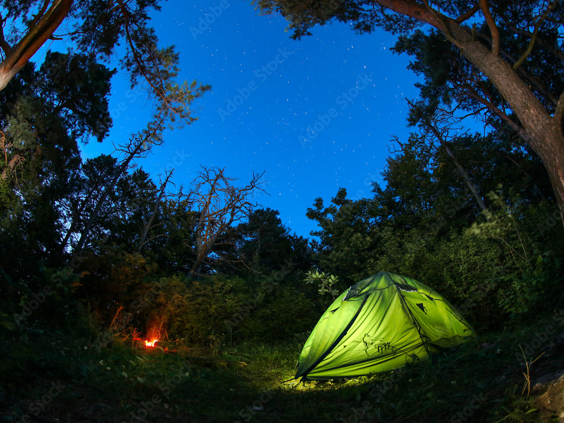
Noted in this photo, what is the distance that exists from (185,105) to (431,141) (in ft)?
30.9

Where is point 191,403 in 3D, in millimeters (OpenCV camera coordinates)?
(-1060, 2268, 4437)

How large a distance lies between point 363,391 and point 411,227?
1052 centimetres

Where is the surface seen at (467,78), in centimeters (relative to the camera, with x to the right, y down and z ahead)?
(514, -369, 1024)

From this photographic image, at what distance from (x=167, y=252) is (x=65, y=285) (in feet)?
29.8

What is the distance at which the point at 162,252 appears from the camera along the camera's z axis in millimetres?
16542

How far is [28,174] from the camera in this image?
12.9 m

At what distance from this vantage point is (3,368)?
3.48 m

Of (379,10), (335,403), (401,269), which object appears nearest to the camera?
(335,403)

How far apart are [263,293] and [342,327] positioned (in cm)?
572

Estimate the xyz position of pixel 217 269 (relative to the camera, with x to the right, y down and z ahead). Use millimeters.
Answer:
(-2563, 2322, 14919)

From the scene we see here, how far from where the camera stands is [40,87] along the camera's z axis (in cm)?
1469

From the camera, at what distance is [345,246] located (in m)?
13.9

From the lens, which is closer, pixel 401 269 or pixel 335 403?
pixel 335 403

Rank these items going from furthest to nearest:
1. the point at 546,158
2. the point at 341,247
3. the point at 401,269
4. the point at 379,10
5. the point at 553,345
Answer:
the point at 341,247 > the point at 401,269 > the point at 379,10 > the point at 546,158 > the point at 553,345

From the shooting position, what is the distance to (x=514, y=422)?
2438 millimetres

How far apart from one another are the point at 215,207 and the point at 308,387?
7023 mm

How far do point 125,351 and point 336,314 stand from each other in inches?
147

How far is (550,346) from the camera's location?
308 cm

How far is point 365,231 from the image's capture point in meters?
14.6

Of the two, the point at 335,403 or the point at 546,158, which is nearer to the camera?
the point at 335,403

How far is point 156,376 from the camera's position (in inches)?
209

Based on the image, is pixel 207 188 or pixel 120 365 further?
pixel 207 188
